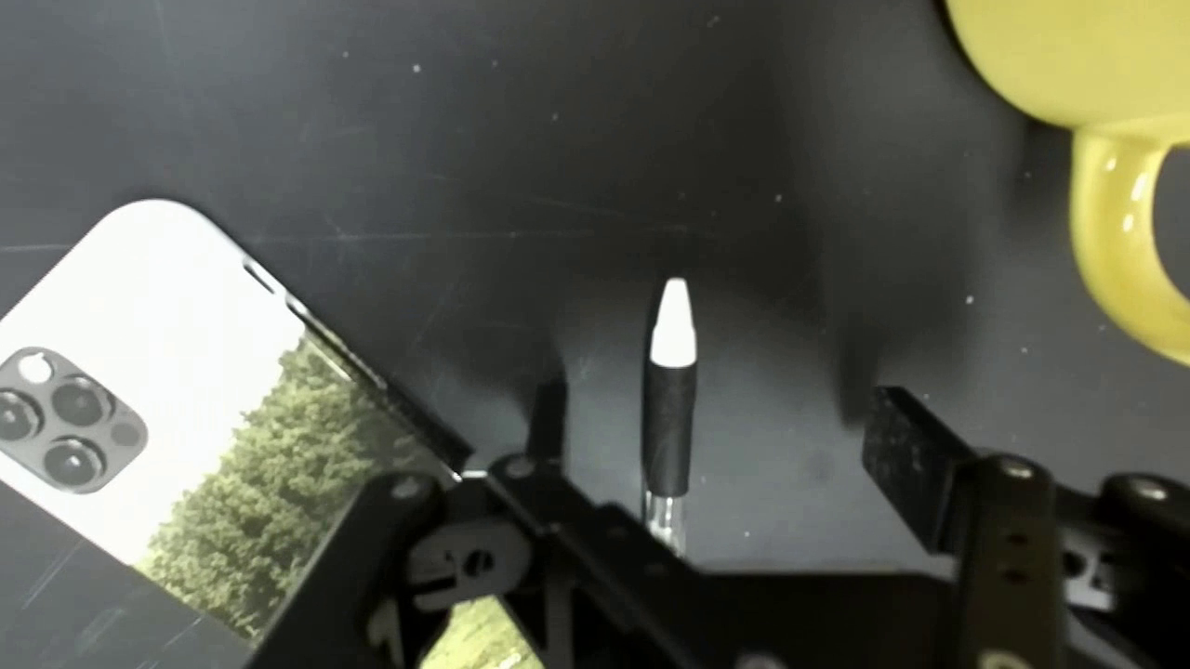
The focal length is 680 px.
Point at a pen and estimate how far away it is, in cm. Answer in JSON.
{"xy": [670, 418], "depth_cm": 16.0}
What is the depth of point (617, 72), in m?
0.140
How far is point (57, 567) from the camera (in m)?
0.168
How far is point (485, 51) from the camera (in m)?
0.136
